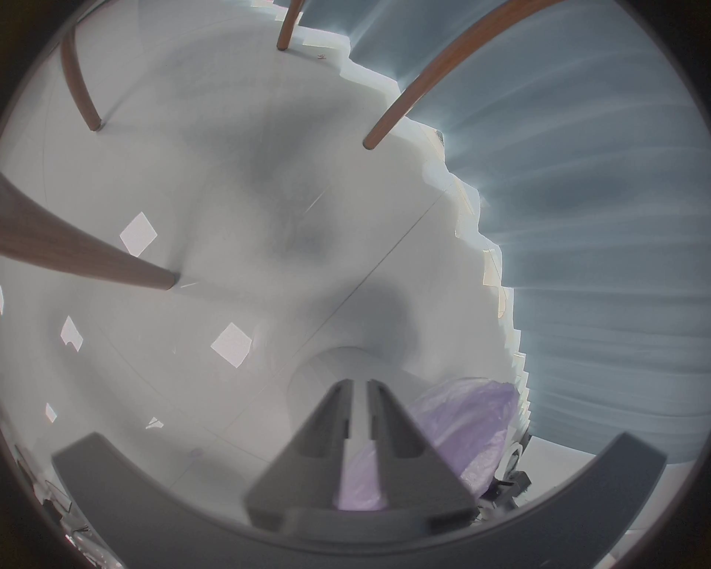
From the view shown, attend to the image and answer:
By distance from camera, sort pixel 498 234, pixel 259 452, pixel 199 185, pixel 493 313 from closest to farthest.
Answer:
pixel 199 185 < pixel 259 452 < pixel 498 234 < pixel 493 313

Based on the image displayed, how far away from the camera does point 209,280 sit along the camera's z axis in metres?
0.23

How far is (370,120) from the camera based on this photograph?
0.35m

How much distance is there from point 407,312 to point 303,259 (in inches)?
9.24

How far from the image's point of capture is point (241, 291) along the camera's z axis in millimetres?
252

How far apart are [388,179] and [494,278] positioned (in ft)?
1.70

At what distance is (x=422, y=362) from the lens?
0.42 m

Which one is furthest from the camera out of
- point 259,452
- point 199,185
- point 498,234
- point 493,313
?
point 493,313

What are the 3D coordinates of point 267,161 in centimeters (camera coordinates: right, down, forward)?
(-14.2, -19.8, 26.0)

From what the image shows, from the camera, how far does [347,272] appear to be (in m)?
0.33

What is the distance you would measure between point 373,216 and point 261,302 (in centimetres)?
24.7

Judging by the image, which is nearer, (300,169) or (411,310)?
(300,169)

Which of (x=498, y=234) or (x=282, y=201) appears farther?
(x=498, y=234)

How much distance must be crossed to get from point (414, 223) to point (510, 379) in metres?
0.94

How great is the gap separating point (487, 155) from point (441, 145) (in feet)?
0.62

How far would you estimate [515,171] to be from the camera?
342 mm

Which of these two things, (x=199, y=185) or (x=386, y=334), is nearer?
(x=199, y=185)

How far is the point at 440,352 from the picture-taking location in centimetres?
45.0

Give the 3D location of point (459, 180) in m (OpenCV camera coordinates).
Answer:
(0.311, -0.309, 0.487)

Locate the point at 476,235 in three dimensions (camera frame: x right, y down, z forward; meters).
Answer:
(0.376, -0.155, 0.529)

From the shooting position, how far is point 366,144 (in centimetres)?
33.3

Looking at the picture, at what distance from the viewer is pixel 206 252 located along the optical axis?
227mm

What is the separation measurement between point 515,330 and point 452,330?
0.54 metres
